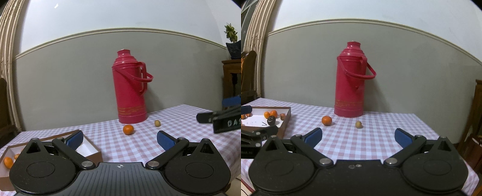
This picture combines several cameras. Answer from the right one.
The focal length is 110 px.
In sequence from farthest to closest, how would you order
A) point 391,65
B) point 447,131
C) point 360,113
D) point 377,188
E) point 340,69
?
1. point 447,131
2. point 391,65
3. point 360,113
4. point 340,69
5. point 377,188

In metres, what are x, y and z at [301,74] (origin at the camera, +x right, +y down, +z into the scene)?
(-0.377, -0.180, 0.648)

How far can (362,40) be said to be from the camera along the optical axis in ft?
1.925

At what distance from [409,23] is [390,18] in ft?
0.424

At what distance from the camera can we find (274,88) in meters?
0.679

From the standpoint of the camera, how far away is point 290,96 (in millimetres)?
685

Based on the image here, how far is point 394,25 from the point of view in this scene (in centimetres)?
55.3

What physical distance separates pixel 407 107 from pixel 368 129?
35.8 cm

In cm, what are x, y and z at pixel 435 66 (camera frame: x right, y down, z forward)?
(50.5, -23.5, 58.8)

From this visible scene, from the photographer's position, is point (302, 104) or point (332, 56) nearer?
point (332, 56)

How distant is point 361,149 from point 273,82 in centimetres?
81.2

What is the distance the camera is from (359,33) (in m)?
0.578

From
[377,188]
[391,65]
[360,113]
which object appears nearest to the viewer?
[377,188]

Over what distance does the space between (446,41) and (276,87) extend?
4.310 feet

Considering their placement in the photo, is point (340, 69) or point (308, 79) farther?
point (308, 79)

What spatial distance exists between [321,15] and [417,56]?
0.690 meters

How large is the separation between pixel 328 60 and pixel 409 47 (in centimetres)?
49.7

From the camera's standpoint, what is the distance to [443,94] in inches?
24.53

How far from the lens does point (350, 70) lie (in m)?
0.476

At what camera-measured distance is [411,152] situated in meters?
0.065

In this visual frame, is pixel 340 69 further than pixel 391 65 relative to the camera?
No

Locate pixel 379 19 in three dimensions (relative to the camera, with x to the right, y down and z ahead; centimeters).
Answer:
(13.0, -52.5, 56.4)

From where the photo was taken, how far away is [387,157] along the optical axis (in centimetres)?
27.2
